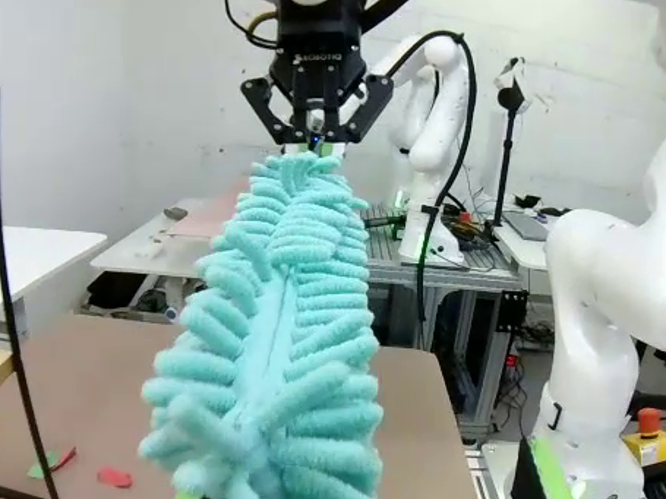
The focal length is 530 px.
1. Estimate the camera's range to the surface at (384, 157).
approx. 3.1 metres
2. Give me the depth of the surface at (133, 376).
approx. 0.6 metres
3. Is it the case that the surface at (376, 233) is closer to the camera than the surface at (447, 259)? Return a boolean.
false
